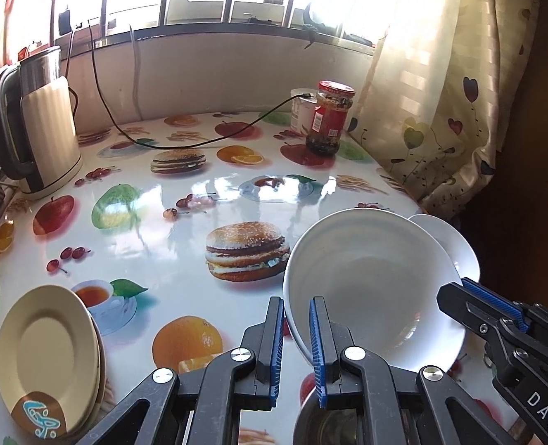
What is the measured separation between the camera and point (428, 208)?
54.8 cm

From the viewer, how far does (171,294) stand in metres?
0.227

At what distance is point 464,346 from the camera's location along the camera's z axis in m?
0.208

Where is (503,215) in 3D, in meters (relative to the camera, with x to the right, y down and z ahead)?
(0.854, -0.045, 0.661)

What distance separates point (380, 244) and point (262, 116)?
1.667 feet

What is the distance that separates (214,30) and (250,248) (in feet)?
1.589

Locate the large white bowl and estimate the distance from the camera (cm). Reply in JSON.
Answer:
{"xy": [372, 285], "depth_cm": 14.9}

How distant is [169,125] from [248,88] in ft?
0.672

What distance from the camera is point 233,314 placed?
22.3 centimetres

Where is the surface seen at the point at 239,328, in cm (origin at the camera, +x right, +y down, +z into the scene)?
(-3.3, 9.5, 21.4)

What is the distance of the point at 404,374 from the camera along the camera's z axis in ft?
0.207

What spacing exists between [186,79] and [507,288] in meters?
1.251

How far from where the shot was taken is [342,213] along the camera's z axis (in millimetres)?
146

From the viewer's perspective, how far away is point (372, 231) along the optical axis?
0.496 feet

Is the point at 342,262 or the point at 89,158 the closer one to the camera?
the point at 342,262

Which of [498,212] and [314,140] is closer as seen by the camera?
[314,140]

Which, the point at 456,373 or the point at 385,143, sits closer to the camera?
the point at 456,373

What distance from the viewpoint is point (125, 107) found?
475mm
